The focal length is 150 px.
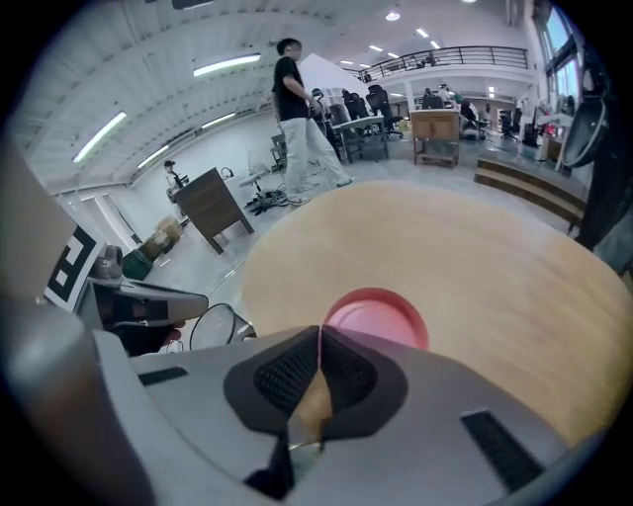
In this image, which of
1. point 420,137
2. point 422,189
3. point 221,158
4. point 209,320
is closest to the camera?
point 422,189

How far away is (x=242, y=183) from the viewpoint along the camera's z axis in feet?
6.983

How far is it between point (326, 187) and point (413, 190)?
173.0 cm

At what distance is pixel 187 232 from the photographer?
2940 millimetres

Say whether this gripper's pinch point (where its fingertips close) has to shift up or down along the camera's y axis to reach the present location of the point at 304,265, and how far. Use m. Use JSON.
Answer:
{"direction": "up", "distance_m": 0.034}

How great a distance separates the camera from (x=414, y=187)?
1.069 feet

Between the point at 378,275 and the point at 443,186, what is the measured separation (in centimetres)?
168.8

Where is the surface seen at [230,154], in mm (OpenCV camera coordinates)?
(-3228, -3591, 4353)

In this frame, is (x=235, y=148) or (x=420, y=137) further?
(x=235, y=148)

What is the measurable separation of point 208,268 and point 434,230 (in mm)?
1692

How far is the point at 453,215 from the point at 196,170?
20.957 ft

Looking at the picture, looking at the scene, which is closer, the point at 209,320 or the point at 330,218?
the point at 330,218

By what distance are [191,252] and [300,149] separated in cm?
204.2

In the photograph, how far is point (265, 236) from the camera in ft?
1.201

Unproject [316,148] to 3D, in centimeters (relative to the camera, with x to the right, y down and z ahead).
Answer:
(-4.4, -109.1, 136.4)

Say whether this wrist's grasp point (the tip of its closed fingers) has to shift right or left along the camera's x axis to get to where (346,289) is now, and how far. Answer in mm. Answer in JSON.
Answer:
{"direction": "right", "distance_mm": 41}

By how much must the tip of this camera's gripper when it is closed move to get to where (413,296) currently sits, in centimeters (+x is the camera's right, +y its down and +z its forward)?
(11.4, -0.3, 4.5)

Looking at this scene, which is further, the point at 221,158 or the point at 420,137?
the point at 221,158

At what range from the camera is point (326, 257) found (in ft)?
0.800

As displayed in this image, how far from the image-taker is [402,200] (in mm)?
300

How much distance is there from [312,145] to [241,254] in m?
1.287

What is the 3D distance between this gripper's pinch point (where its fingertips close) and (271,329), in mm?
100

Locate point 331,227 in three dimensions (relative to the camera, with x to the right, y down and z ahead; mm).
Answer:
(24, -53, 302)

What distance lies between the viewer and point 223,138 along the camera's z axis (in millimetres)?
3934

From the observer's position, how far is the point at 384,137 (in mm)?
2133

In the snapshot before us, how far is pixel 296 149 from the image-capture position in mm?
1232

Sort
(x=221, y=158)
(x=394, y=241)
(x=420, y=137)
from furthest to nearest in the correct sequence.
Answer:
(x=221, y=158), (x=420, y=137), (x=394, y=241)
